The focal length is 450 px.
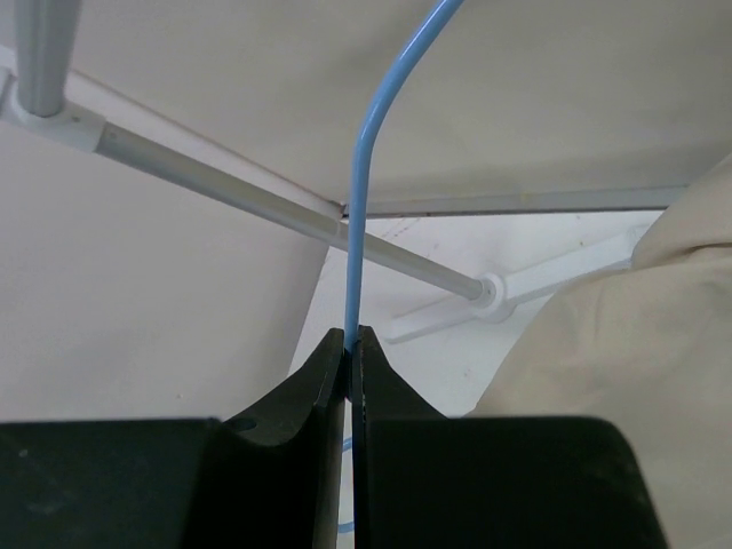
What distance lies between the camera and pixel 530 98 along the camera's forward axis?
370mm

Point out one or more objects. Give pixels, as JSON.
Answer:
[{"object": "hanger", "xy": [358, 206]}]

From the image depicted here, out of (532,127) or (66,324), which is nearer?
(532,127)

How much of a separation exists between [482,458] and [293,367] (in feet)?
2.88

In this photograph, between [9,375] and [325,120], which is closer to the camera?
[325,120]

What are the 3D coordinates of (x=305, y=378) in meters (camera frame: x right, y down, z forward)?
(-0.014, 0.022, 0.098)

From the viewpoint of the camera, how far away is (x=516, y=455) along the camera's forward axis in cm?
3.2

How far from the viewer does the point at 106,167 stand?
724 millimetres

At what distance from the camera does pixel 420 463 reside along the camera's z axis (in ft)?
0.10

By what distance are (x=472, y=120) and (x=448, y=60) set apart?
0.303ft

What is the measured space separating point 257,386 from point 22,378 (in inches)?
15.39

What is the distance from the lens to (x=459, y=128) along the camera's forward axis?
461mm

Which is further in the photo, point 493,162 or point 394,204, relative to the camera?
point 394,204

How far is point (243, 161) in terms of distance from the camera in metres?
0.84

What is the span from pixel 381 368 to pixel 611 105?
0.34 metres

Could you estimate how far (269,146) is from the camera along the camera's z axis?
2.384 ft

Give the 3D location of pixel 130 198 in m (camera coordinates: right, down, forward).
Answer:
(-0.396, -0.133, 0.750)

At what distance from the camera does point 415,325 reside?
0.63 meters
